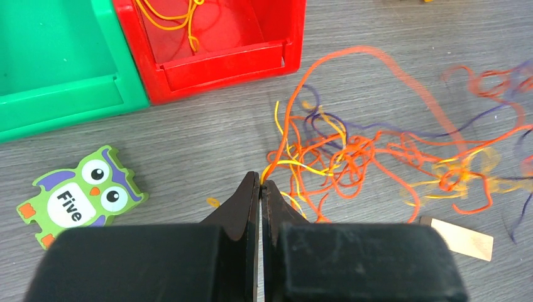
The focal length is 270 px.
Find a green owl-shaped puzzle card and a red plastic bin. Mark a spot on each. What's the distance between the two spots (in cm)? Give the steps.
Green owl-shaped puzzle card: at (89, 193), depth ≈ 18.7 cm
Red plastic bin: at (247, 31), depth ≈ 24.8 cm
Gap in the image plane ≈ 17.4 cm
Depth gap = 24.8 - 18.7 = 6.1 cm
Distance = sqrt(gap in the image plane^2 + depth gap^2) = sqrt(17.4^2 + 6.1^2) = 18.4 cm
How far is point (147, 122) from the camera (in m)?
0.219
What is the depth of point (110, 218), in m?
0.193
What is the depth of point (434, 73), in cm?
29.5
